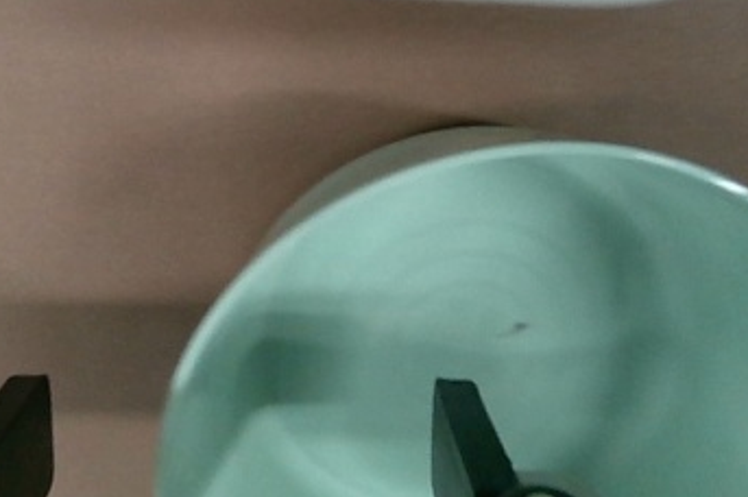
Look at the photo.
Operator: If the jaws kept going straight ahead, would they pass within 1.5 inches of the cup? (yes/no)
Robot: No.
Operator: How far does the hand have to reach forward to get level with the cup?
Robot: It's 0.5 inches.
